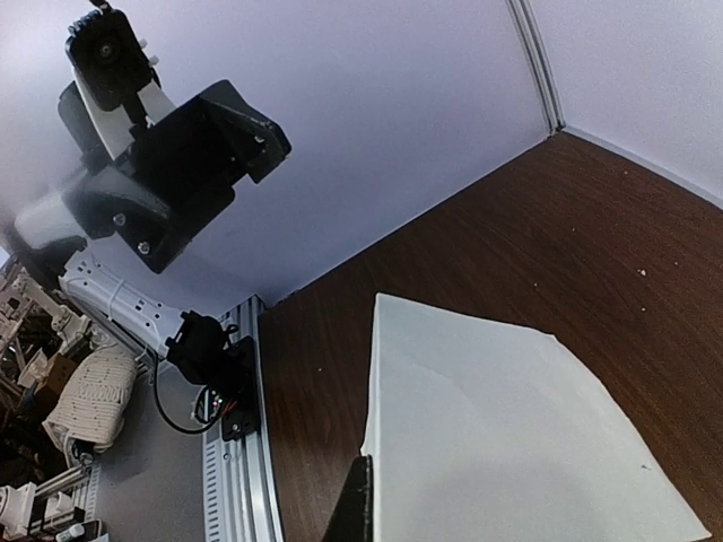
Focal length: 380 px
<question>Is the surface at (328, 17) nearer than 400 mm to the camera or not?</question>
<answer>No.</answer>
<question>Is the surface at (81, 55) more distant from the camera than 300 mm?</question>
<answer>No.</answer>
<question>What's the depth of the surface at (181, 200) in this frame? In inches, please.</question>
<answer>It's about 8 in away.</answer>
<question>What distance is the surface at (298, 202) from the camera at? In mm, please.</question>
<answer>Approximately 666 mm.</answer>
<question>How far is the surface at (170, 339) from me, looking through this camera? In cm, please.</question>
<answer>46 cm, roughly.</answer>
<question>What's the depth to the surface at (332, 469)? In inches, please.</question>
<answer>Maybe 16 in.</answer>
